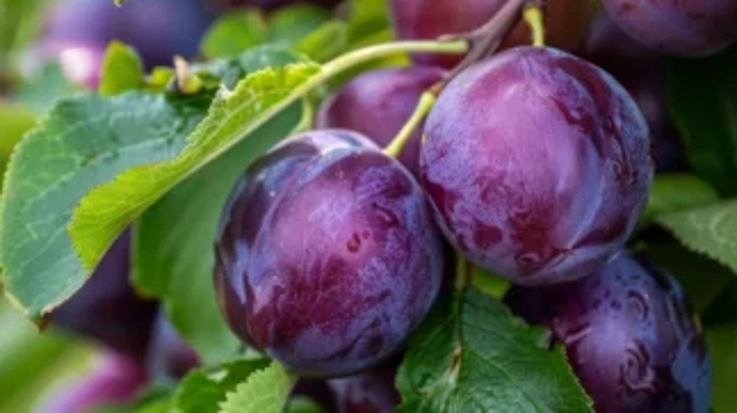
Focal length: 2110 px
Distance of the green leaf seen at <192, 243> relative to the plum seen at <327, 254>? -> 0.077 m
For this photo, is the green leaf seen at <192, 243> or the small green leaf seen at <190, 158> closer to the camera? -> the small green leaf
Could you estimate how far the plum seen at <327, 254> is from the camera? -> 0.364 m
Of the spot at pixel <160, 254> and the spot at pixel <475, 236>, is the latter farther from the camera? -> no
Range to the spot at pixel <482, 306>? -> 0.377 m
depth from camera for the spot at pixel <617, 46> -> 0.417 m
